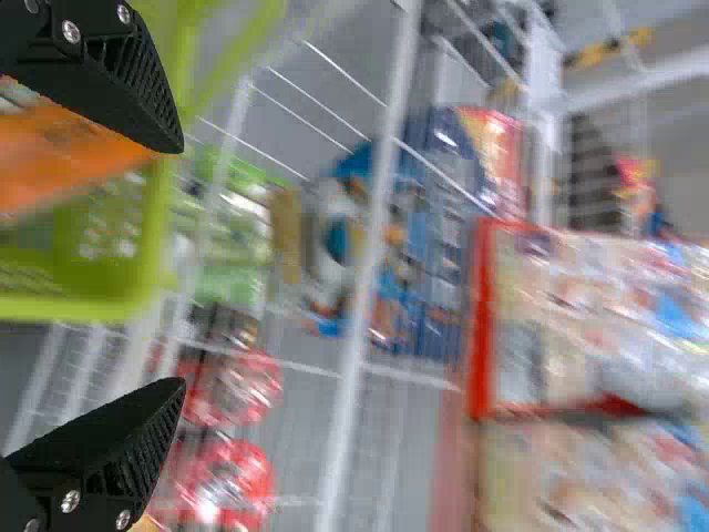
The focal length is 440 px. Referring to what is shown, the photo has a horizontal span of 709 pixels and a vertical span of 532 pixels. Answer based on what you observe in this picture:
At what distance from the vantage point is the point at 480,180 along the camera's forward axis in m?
0.45

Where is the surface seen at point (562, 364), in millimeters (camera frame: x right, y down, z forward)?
(151, 75, 323)

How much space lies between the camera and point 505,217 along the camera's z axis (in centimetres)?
46.1

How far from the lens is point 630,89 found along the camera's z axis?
17.90 inches

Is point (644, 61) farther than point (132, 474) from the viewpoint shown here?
Yes

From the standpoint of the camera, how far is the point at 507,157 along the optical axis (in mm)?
473

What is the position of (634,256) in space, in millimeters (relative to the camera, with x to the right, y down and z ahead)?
(220, -6, 347)

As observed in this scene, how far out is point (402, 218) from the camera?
1.493 feet

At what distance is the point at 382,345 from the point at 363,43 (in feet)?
5.14

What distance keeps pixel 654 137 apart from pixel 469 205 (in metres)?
1.53

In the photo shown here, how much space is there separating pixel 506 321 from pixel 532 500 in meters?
0.13

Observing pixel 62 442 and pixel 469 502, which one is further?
pixel 469 502

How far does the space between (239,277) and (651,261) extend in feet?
2.03

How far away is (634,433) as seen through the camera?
0.30m

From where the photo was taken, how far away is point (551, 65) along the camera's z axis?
1793 mm

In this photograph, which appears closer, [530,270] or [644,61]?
[530,270]

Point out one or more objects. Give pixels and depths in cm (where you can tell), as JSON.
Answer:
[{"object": "basket", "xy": [83, 305]}, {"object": "beige bag", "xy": [586, 310], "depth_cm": 33.1}, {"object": "orange bag", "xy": [55, 161]}]

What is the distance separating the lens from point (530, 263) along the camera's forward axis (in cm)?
35.2
